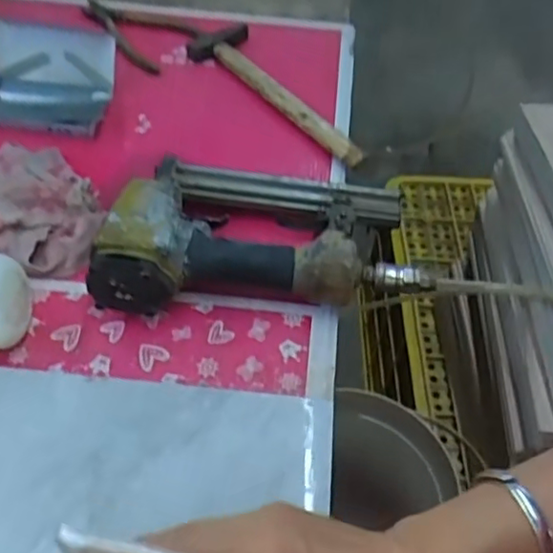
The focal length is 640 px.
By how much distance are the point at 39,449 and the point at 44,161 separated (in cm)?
27.1

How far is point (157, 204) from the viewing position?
49.0 cm

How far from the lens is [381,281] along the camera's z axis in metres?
0.486

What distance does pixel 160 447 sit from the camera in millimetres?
413

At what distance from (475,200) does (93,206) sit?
2.639 feet

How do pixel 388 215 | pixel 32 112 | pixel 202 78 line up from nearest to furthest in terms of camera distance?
1. pixel 388 215
2. pixel 32 112
3. pixel 202 78

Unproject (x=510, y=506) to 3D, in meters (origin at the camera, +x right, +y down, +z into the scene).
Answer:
(0.120, 0.118, 0.322)

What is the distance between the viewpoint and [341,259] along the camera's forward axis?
0.471 m

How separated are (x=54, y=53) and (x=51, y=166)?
0.151m

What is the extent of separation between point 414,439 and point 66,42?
60.4 centimetres

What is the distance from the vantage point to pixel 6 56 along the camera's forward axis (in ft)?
2.141

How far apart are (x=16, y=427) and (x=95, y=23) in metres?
0.514

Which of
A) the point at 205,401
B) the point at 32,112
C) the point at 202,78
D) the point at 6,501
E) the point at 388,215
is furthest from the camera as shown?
the point at 202,78

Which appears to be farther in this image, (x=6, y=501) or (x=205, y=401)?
(x=205, y=401)

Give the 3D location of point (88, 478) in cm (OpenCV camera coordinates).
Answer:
(-11.7, 12.6, 40.0)

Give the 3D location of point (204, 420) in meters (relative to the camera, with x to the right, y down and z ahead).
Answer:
(-0.047, 0.096, 0.425)

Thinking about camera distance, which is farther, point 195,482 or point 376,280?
point 376,280

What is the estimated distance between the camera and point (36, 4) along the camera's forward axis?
0.767m

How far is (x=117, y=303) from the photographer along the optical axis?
0.471 m

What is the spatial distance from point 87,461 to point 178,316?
0.132 m

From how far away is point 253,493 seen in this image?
0.400 metres

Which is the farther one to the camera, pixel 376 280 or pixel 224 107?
pixel 224 107

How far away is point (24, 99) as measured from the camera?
2.108 ft
